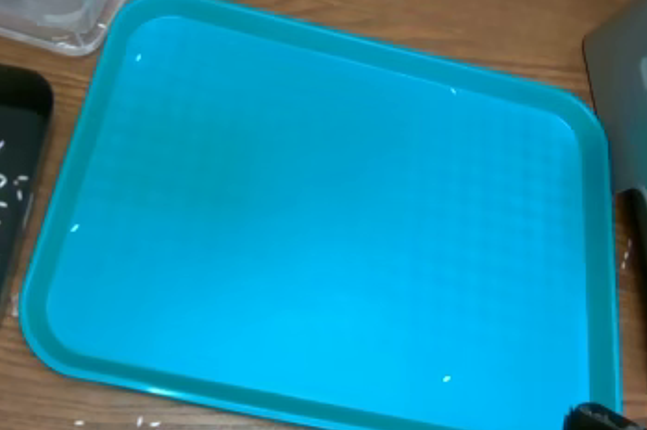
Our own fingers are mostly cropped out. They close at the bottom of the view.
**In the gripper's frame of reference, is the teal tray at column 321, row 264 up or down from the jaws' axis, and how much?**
In the gripper's own frame, the vertical correction needed to align with the teal tray at column 321, row 264 is 14.9 centimetres down.

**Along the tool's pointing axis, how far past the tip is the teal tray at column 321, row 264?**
Roughly 29.8 centimetres.

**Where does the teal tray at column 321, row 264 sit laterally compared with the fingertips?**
Roughly 3.2 centimetres right for the teal tray at column 321, row 264.

